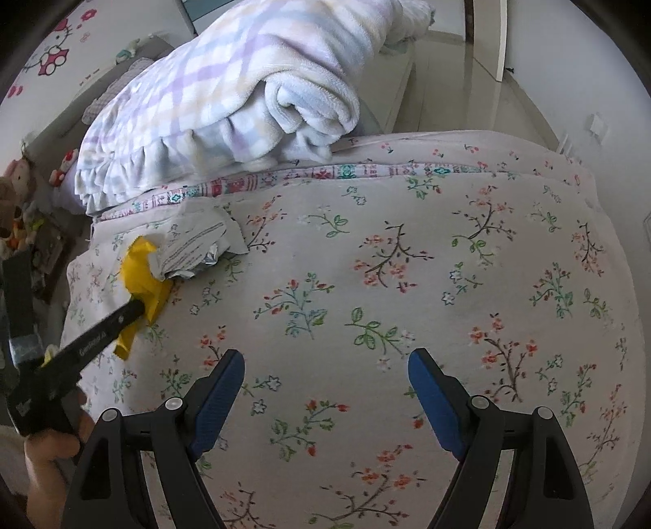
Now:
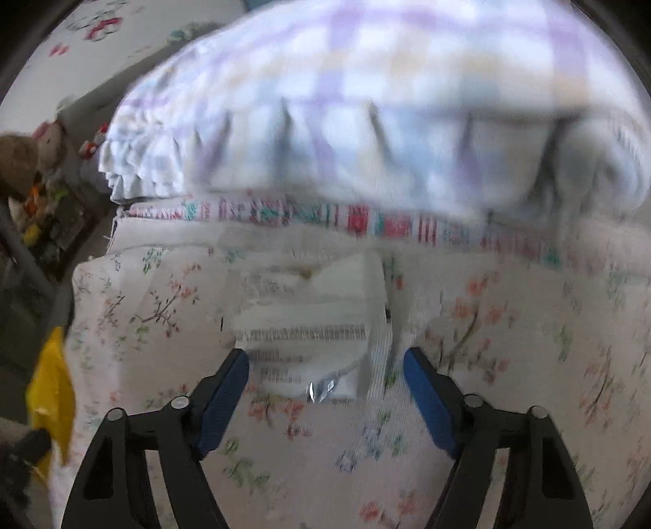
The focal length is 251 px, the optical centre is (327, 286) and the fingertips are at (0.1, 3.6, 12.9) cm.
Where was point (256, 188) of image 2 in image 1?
[164, 184]
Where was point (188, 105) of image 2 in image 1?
[125, 142]
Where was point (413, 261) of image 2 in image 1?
[239, 202]
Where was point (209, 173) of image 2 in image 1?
[137, 183]
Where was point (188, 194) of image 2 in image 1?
[135, 197]
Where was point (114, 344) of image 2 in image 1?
[99, 295]
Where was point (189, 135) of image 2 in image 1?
[128, 162]
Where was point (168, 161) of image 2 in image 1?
[120, 178]
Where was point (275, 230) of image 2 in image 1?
[177, 205]
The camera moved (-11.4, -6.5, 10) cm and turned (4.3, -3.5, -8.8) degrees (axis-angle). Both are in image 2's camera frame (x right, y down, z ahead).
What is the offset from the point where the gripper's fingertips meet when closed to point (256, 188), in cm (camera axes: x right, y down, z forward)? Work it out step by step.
Same point in image 1: (164, 184)
Lens distortion: too large to triangulate
Depth by eye ≈ 13.5 cm
Right of the camera ≈ -4.2 cm
Down from the camera ≈ -5.7 cm
From the fingertips = (right, down, depth) - fingertips = (-4.2, -5.7, 13.5) - (0.1, 3.6, 12.9) = (-4.3, -9.3, 0.6) cm
Between the fingers? no
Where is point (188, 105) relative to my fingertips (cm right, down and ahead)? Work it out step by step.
Same point in image 1: (125, 142)
Lens distortion: too large to triangulate
Depth by eye ≈ 15.1 cm
Right of the camera ≈ -12.1 cm
Down from the camera ≈ -15.8 cm
From the fingertips = (right, down, depth) - fingertips = (-12.1, -15.8, 15.1) - (0.1, 3.6, 12.9) = (-12.2, -19.4, 2.2) cm
Between the fingers? no
